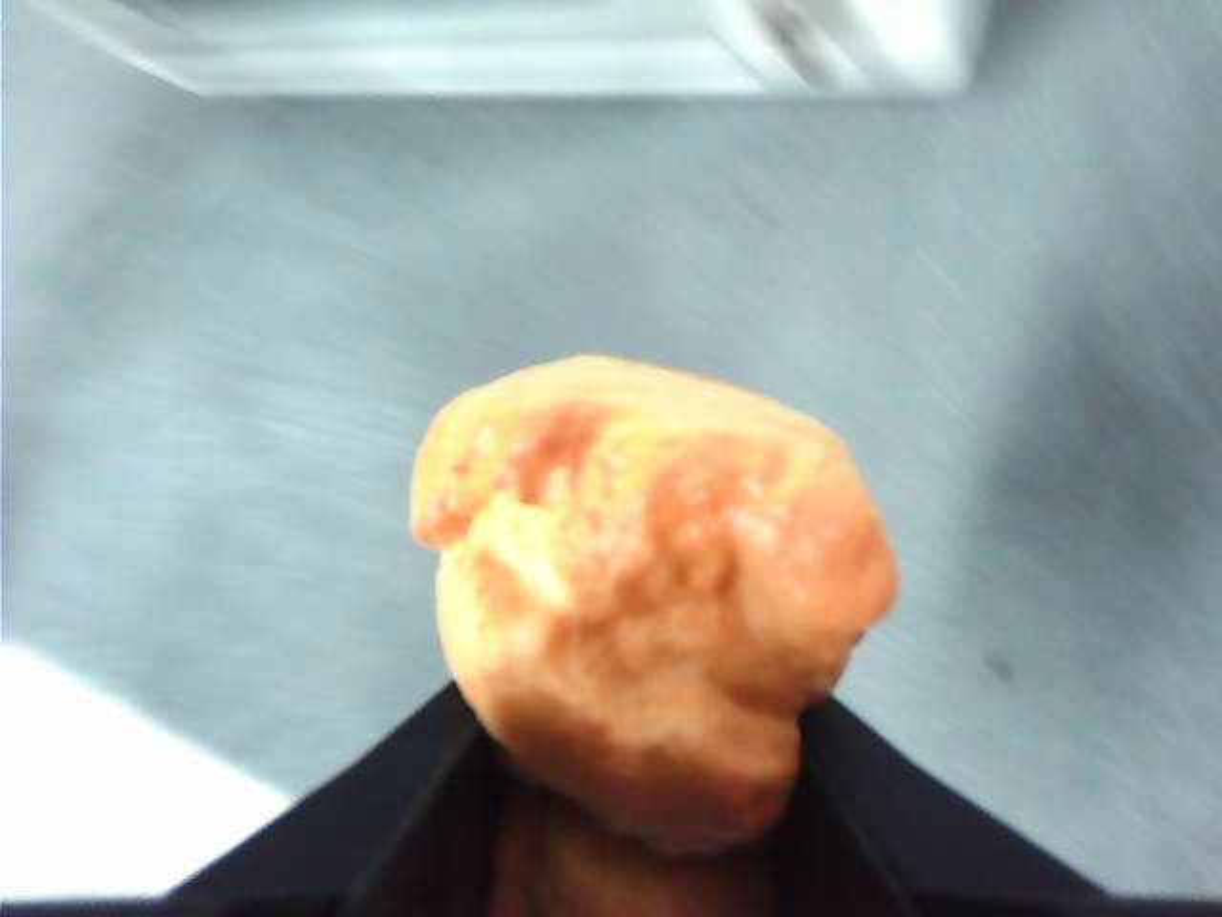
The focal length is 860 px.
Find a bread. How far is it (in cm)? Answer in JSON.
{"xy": [650, 581], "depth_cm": 8.1}
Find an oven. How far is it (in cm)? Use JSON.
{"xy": [514, 50], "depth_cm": 31.2}
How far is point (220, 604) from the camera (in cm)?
37.9
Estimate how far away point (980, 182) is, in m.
0.272
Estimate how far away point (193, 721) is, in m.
0.371
